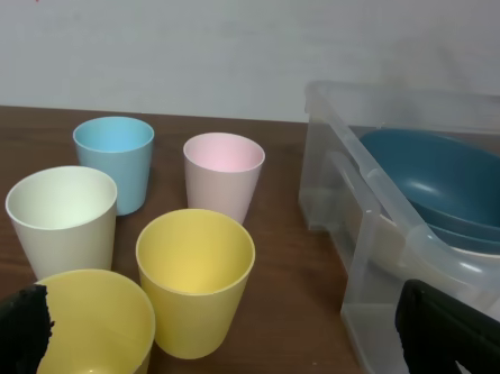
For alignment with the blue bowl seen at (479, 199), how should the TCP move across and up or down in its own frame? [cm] Right 26.3 centimeters, down 11.1 centimeters.
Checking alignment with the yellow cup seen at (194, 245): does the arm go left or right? Left.
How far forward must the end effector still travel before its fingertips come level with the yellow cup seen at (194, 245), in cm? 15.2 centimeters.
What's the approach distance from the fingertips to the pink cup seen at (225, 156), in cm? 27.2 centimeters.
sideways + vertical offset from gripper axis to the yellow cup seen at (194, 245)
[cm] Left 1.5 centimeters, down 9.8 centimeters.
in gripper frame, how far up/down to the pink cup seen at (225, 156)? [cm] Down 7.8 centimeters.
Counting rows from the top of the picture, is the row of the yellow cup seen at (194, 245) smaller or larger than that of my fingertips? Smaller.
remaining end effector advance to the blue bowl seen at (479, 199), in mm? 243 millimeters.
